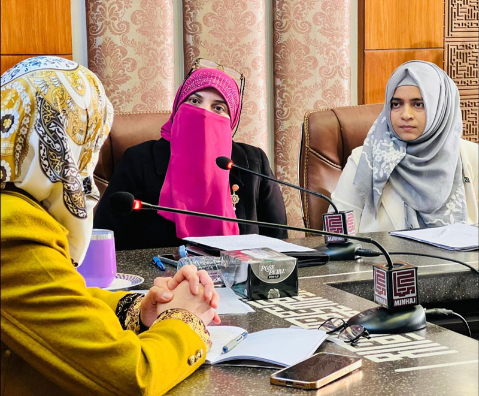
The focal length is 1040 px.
> is the microphone at (384, 275) over 0.22 meters wide
a) No
b) Yes
a) No
> Determine whether the microphone gooseneck stand at (325, 247) is narrower than 0.16 meters.
a) Yes
b) No
a) Yes
> In this image, which is closer: the black tissue box or the white notebook at (264, 345)?
a) the white notebook
b) the black tissue box
a) the white notebook
> How much distance lies between the black tissue box at (260, 273) and the microphone at (384, 275), point to point?
a) 0.1 meters
b) 0.2 meters
c) 0.3 meters
c) 0.3 meters
